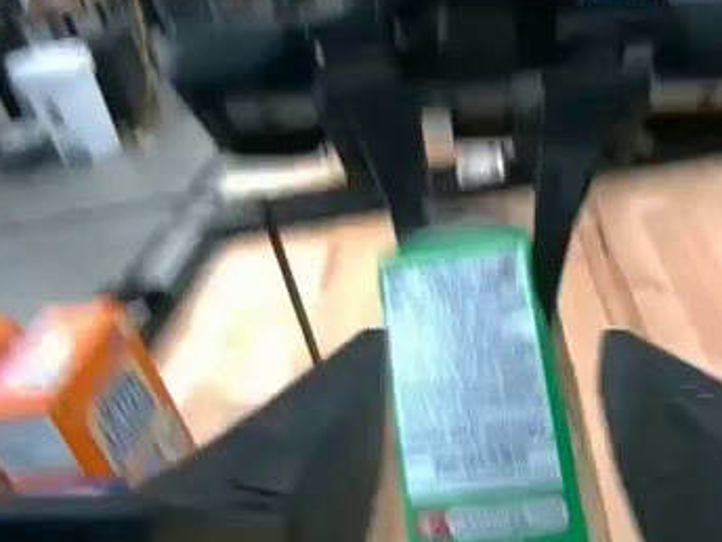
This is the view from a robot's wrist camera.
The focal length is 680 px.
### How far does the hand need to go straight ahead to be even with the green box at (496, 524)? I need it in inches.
Approximately 1.0 in

